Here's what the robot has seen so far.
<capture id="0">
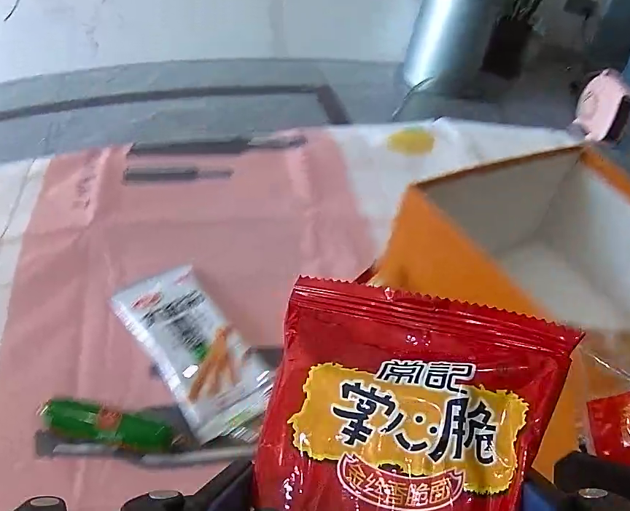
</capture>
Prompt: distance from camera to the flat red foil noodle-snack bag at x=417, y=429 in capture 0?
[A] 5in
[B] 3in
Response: [A]

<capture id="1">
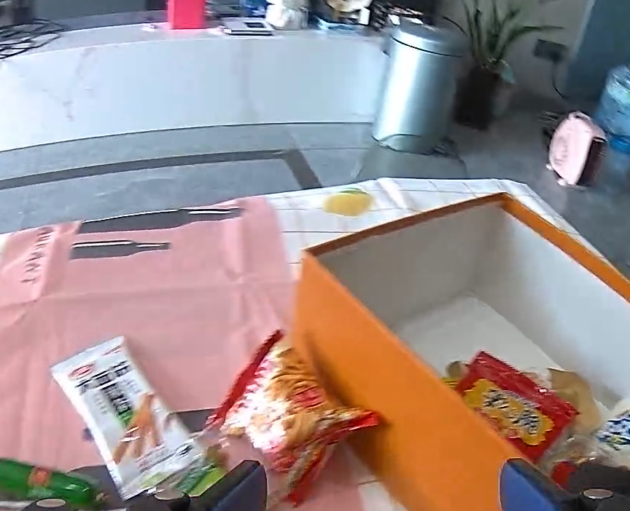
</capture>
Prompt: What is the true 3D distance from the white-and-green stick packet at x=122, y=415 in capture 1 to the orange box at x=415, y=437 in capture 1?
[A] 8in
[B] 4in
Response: [A]

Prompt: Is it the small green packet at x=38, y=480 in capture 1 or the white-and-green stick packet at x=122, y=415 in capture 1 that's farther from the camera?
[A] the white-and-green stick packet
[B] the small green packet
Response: [A]

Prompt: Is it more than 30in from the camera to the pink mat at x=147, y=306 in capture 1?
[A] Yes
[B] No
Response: [B]

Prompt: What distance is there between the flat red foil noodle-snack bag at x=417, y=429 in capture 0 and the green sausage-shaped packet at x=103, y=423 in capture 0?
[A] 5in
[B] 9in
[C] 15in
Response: [B]

